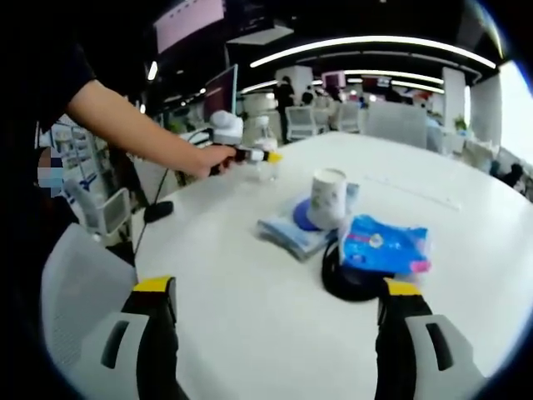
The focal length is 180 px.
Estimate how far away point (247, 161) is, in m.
0.402
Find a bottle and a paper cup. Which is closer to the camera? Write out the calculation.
Bottle: pixel (267, 171), depth ≈ 49.2 cm
Paper cup: pixel (326, 212), depth ≈ 26.5 cm
Comparison: 26.5 < 49.2
Closer to the camera: paper cup
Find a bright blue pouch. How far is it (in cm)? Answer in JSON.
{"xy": [372, 245], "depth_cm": 19.5}
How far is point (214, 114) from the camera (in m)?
0.330
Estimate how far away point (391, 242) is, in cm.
19.3
